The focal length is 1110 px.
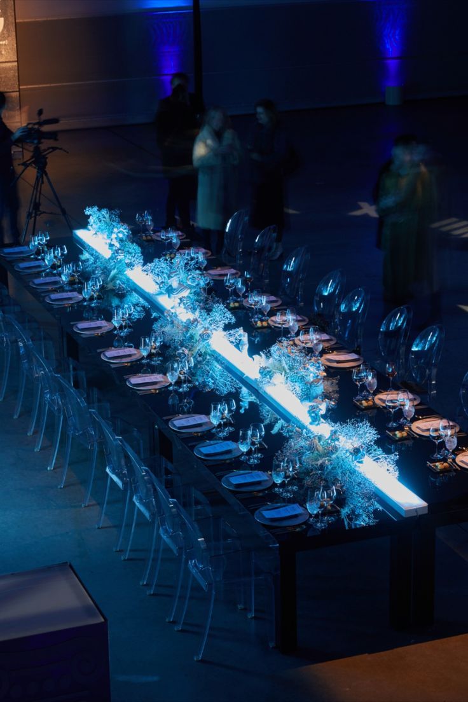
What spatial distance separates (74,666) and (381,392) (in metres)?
2.73

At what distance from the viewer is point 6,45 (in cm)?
1681

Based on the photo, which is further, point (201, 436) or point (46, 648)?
point (201, 436)

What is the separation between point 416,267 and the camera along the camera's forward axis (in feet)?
28.9

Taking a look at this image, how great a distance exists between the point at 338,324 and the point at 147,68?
1304cm

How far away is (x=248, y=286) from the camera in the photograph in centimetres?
806

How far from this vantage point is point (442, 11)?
2106cm

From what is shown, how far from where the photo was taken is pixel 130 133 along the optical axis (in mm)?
18781

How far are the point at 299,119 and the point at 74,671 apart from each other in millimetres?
16521

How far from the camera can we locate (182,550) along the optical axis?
5.40 metres

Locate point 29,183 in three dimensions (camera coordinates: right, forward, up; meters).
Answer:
(-2.72, 14.77, 2.23)

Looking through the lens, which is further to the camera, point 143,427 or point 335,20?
point 335,20

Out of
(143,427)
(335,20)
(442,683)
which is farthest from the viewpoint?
(335,20)

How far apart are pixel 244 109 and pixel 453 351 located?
12.3 metres

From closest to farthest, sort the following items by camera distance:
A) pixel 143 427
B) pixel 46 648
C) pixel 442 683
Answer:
pixel 46 648
pixel 442 683
pixel 143 427

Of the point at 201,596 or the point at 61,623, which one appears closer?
the point at 61,623

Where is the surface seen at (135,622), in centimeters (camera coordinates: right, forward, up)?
(-49, 548, -134)

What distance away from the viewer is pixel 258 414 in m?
6.11

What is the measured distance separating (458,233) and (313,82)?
9.17 m

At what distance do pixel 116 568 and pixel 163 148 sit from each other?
20.9 feet

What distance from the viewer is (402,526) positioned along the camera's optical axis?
5.07 meters

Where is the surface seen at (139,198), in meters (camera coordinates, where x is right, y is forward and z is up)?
(-1.18, 13.88, 1.91)

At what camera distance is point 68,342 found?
27.0ft
